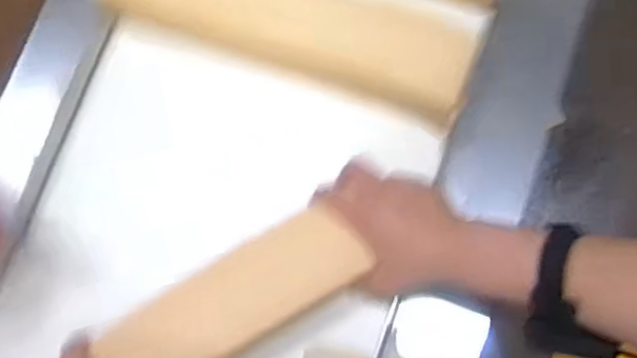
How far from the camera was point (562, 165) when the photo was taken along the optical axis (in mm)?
1530

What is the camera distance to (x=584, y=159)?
1512 mm

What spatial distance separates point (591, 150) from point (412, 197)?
3.501 feet

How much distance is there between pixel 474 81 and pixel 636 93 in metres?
1.546

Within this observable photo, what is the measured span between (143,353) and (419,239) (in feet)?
0.843

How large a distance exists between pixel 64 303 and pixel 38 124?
0.623ft

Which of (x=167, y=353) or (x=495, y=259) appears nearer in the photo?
(x=495, y=259)

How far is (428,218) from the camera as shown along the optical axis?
1.849 feet

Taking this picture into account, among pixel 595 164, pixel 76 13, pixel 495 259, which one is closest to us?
pixel 495 259

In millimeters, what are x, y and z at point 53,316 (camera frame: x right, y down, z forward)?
(-267, 139, 706)

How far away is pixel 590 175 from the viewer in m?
1.524

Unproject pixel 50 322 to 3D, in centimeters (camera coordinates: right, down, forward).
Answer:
(-27.0, 14.5, 70.5)

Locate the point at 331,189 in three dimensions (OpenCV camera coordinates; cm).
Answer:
(1.1, 0.9, 61.6)

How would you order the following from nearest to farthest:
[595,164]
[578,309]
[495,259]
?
[578,309] → [495,259] → [595,164]

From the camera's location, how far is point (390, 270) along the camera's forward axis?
57.9 centimetres

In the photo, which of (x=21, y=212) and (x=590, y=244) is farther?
(x=21, y=212)

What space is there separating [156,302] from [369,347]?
192mm

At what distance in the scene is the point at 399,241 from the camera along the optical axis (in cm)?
57.6

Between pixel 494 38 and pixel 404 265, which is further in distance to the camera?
pixel 494 38

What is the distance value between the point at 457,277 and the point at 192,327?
240 mm

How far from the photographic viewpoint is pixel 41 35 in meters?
0.752

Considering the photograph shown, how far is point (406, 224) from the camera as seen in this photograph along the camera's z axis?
22.63 inches

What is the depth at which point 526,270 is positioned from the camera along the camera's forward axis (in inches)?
19.72
